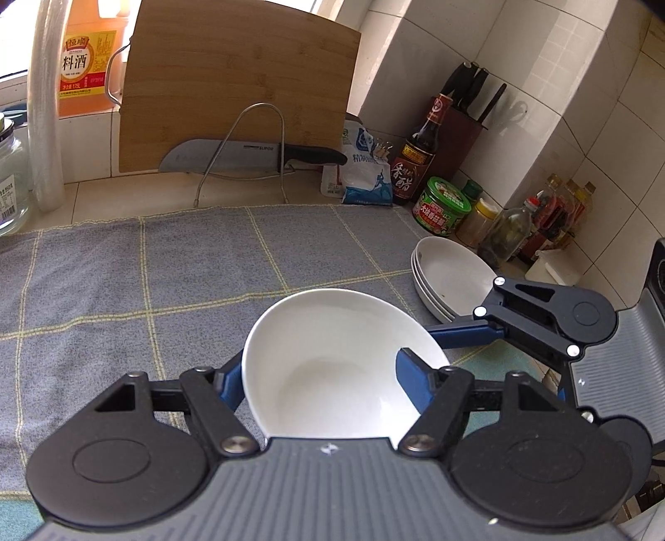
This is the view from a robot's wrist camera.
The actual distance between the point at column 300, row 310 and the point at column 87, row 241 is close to 29.6 centimetres.
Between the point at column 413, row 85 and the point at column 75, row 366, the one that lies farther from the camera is the point at column 413, row 85.
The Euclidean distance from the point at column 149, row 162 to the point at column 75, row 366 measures 25.5 centimetres.
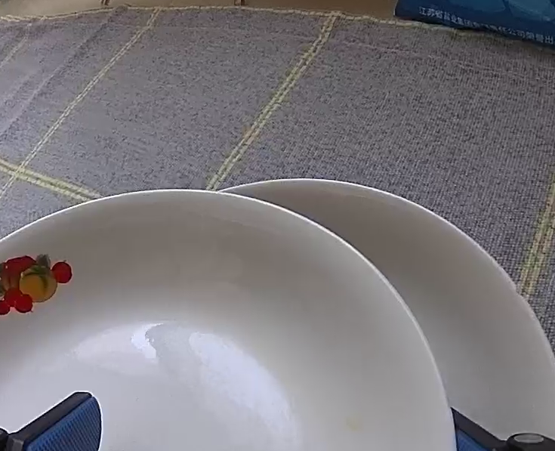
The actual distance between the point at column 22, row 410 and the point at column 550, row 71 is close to 26.0 centimetres.
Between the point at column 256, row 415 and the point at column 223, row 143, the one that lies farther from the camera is the point at column 223, row 143.
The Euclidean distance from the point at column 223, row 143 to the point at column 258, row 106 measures 2.7 centimetres.
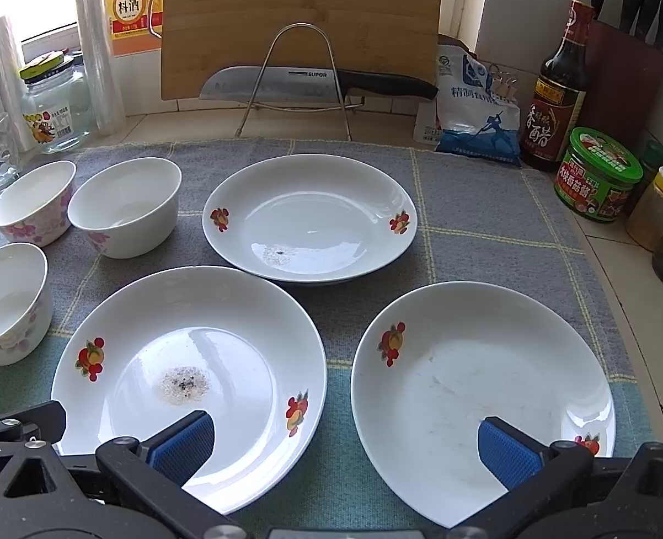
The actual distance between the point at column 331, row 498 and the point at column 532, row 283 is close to 25.3 centimetres.
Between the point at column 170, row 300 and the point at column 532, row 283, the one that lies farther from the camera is the point at column 532, row 283.
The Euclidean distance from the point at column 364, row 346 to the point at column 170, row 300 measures 14.5 centimetres.
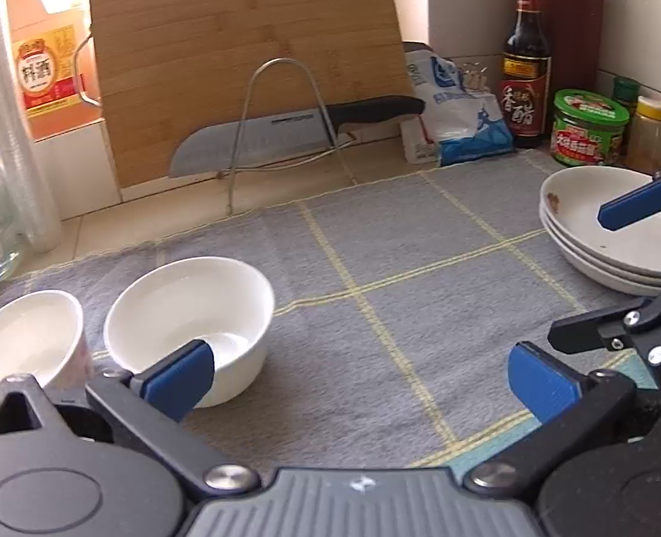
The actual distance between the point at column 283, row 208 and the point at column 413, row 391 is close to 25.8 centimetres.
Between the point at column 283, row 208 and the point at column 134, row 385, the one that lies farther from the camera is the point at column 283, row 208.
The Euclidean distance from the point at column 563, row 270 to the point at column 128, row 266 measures 39.0 centimetres.
